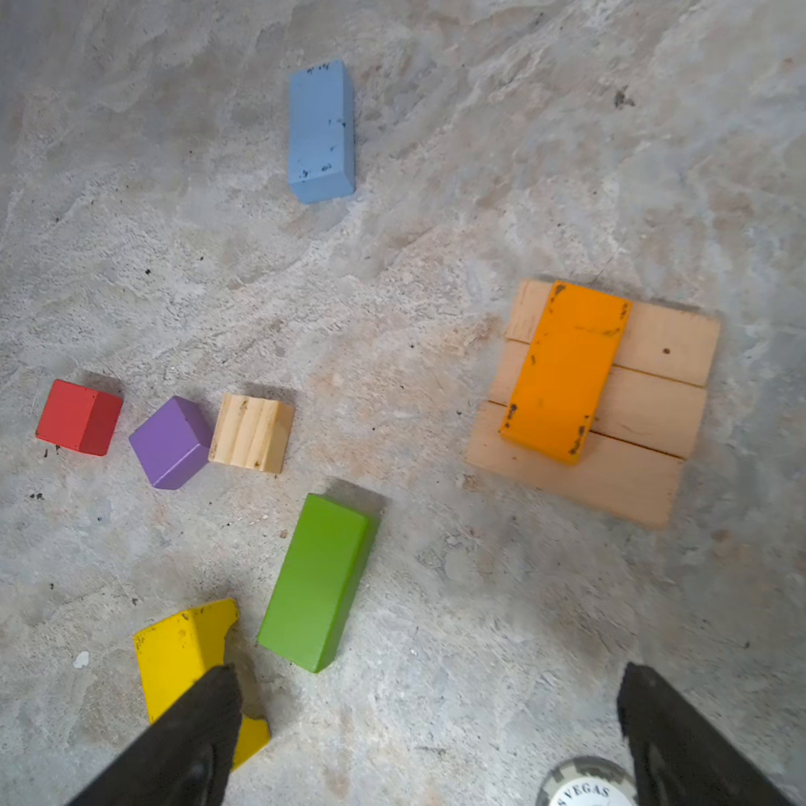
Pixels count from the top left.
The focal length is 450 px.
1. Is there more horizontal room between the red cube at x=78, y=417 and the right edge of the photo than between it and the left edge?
yes
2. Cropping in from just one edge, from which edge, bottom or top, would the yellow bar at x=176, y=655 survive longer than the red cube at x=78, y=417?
top
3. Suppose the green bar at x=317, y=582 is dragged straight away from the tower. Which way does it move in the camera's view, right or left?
left
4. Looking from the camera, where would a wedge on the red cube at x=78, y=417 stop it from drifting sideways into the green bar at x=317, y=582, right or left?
right
